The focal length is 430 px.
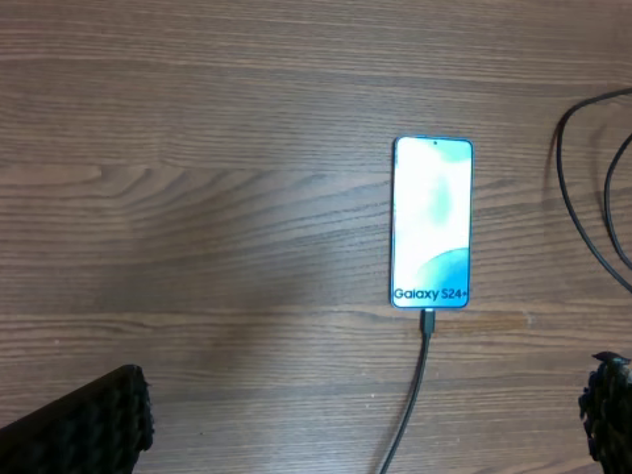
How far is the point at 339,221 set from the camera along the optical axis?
38.9 cm

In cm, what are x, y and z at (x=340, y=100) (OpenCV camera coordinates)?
(2.3, -12.3, 38.7)

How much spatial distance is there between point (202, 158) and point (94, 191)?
9.1 cm

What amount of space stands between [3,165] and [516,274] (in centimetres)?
45.9

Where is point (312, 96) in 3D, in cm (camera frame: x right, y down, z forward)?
(-0.2, -12.6, 38.5)

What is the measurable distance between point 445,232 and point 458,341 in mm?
107

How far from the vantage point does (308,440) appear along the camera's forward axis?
389 mm

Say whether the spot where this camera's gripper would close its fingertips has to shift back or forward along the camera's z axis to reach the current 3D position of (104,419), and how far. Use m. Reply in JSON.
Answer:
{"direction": "back", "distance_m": 0.018}

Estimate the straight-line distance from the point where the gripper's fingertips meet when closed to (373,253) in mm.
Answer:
301

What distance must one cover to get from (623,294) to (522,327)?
0.119 metres

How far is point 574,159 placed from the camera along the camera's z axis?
406mm

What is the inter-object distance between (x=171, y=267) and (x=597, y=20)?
477 mm

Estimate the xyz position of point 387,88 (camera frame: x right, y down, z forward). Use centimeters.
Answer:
(6.7, -13.7, 39.1)

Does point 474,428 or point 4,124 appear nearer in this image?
point 4,124

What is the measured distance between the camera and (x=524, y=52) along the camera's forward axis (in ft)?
1.315

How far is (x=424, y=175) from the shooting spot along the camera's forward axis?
0.386m

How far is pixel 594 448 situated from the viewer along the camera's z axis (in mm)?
87

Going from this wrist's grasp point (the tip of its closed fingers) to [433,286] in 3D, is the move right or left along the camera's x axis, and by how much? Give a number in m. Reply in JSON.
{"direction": "right", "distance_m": 0.102}

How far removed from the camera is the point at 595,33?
40.7cm

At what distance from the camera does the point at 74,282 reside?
37.2 cm

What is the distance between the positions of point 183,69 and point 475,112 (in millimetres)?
268

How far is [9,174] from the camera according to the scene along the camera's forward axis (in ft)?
1.203

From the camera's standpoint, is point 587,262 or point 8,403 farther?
point 587,262

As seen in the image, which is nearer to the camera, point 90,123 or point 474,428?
point 90,123

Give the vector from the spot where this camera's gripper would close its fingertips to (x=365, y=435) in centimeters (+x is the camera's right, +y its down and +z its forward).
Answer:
(3.9, 15.0, 29.9)
